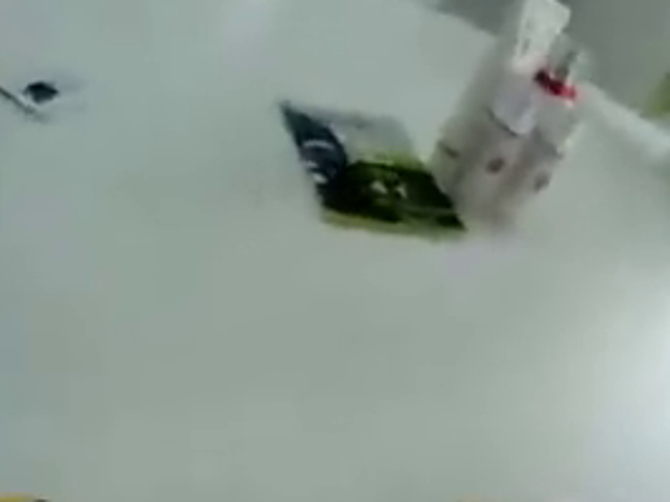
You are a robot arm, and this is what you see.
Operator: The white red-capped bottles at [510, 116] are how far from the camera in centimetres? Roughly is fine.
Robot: ~38 cm.
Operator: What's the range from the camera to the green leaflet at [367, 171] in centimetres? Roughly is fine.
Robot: ~41 cm.
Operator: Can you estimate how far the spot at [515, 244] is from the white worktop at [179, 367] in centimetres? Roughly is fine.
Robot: ~31 cm.
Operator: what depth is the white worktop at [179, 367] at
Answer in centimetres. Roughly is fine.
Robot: ~22 cm.
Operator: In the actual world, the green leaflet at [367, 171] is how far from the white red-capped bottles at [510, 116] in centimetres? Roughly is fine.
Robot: ~12 cm.
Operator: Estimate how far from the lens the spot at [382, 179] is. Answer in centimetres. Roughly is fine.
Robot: ~41 cm.
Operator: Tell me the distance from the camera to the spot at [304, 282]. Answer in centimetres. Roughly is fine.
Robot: ~29 cm.
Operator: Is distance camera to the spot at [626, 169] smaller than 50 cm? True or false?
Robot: False.
